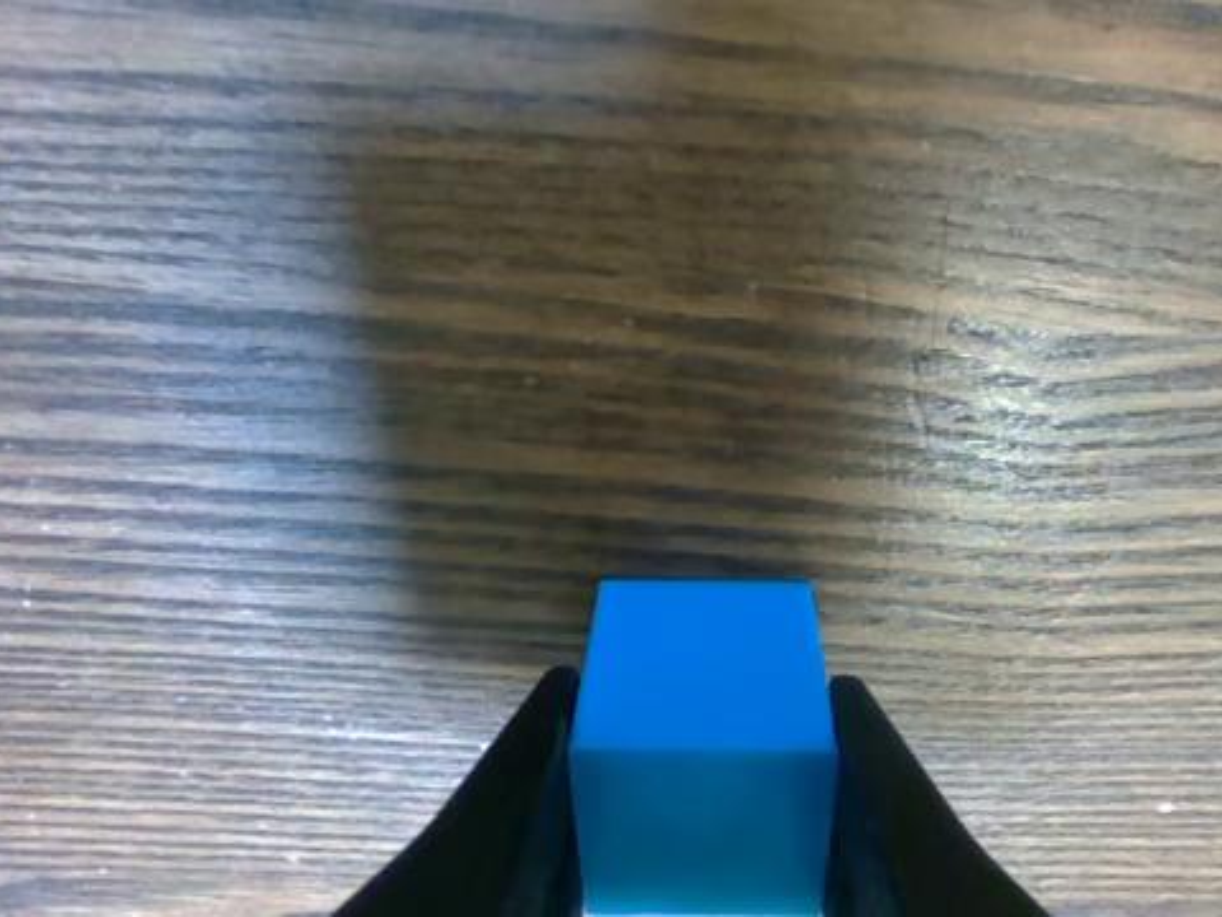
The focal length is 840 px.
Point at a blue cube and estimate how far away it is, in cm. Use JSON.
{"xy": [706, 755], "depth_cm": 7.7}
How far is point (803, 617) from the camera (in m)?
0.095
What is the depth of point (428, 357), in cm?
8.8
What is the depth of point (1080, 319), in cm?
8.7
